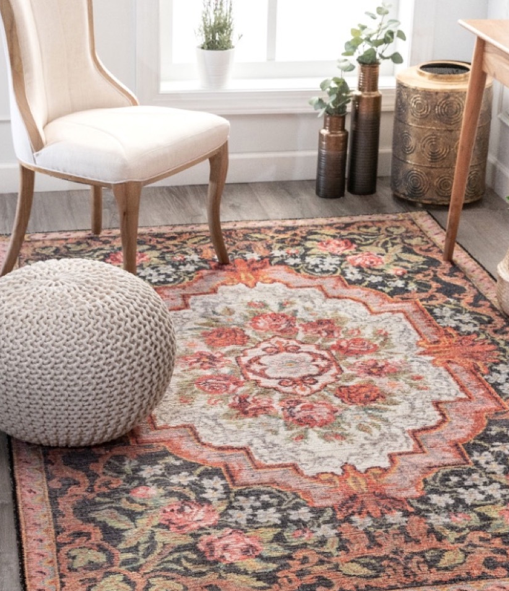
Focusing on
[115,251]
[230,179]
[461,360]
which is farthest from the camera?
[230,179]

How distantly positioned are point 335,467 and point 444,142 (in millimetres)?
1785

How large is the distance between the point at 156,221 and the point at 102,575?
6.45 ft

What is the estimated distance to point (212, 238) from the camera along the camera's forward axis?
134 inches

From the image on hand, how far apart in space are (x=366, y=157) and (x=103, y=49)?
3.53 feet

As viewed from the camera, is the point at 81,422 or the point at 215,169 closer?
the point at 81,422

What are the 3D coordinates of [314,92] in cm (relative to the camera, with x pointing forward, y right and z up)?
(413, 24, 80)

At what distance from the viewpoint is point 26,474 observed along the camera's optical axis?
2.34 meters

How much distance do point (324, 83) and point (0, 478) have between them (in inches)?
84.6

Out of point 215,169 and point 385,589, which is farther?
point 215,169

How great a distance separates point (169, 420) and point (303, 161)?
194 cm

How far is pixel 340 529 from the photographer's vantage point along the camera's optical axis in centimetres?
218

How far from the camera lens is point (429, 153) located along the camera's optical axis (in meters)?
3.85

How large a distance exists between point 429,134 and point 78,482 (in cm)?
207

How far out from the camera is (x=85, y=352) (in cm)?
226

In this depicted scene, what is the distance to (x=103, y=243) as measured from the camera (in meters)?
3.57

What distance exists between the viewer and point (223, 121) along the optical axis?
326cm

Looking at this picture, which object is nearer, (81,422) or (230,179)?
(81,422)

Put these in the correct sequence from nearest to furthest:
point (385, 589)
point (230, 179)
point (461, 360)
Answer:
point (385, 589)
point (461, 360)
point (230, 179)

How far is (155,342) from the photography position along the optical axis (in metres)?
2.36

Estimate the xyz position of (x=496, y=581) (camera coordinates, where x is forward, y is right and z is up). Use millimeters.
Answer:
(2048, 474, -560)

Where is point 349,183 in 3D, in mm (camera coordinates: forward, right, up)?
(4103, 374, 442)

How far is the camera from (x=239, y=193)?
4.11m
